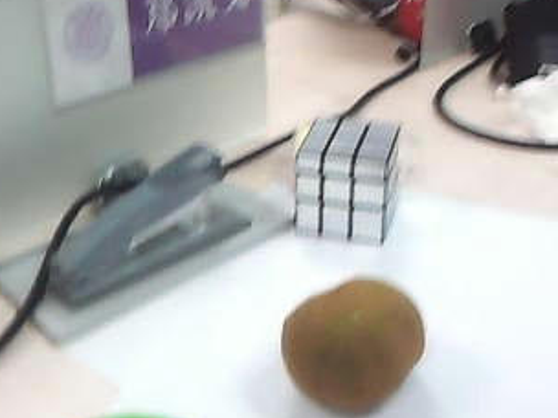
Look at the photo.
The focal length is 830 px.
the brown fuzzy kiwi span across	6.5 cm
lens-to-brown fuzzy kiwi distance	37.3 cm
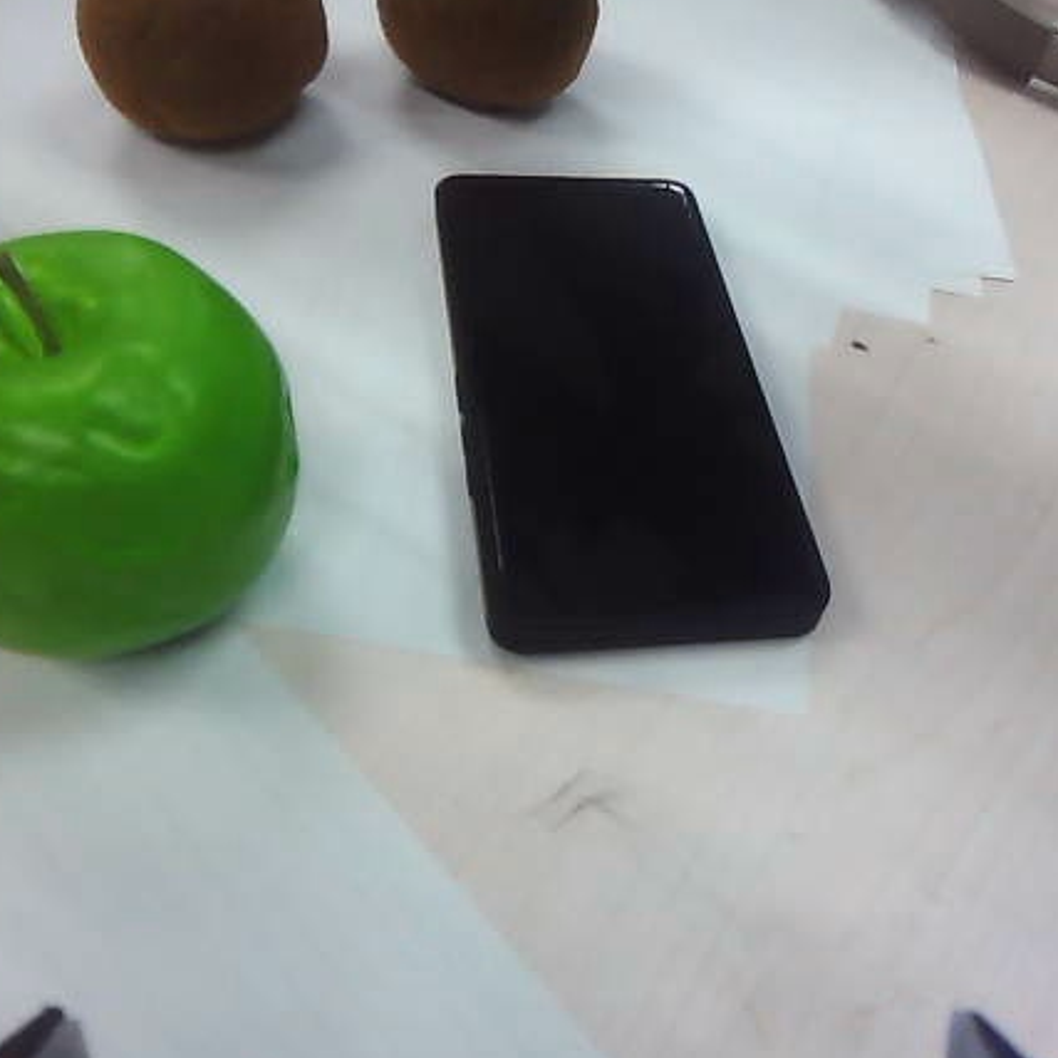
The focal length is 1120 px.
the black phone span across	8.0 cm
lens-to-white paper @ (137, 846) distance	21.2 cm
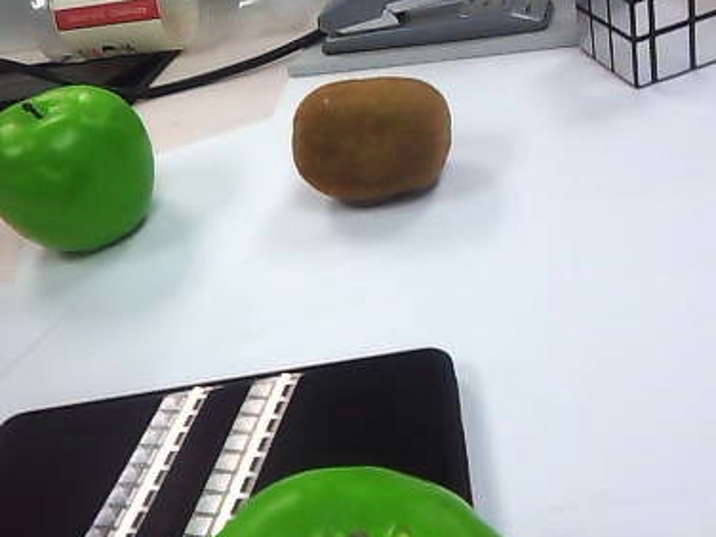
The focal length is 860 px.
the kiwi @ (370, 136) span across	6.7 cm
lens-to-kiwi @ (370, 136) distance	36.1 cm
